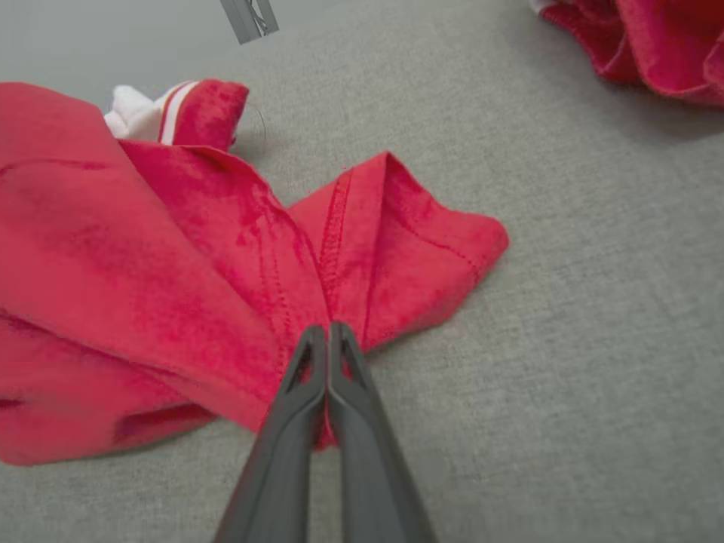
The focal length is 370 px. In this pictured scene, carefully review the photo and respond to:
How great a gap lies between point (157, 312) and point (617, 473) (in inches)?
5.28

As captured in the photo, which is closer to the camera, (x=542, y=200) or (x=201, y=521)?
(x=201, y=521)

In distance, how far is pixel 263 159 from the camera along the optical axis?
19.0 centimetres

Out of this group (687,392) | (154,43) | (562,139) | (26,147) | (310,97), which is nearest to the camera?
(687,392)

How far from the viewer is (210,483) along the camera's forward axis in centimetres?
10.9

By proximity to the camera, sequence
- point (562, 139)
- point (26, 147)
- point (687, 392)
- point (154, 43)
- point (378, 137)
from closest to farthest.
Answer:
point (687, 392), point (26, 147), point (562, 139), point (378, 137), point (154, 43)

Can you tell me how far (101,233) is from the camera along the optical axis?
0.11m

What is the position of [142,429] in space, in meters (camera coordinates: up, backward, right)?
(-0.052, -0.113, -0.073)

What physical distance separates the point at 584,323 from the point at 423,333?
4.7 centimetres

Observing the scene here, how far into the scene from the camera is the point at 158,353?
0.10 m

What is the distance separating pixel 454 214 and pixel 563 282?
4.1 cm

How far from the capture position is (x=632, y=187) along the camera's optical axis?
140 mm

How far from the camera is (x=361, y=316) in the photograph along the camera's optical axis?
0.11m

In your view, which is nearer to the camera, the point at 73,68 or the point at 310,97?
the point at 310,97

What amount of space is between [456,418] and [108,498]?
11.8cm

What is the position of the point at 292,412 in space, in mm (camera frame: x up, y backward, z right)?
(-28, -71, -14)

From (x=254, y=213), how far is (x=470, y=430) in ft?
0.33

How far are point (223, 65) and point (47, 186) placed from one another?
0.24 metres

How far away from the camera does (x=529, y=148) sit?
15.8 cm

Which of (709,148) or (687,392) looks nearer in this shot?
(687,392)

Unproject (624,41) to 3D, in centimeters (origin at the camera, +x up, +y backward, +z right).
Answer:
(8.4, -14.9, 9.5)

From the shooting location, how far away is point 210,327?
4.26 inches

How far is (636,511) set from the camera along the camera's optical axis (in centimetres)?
9.2
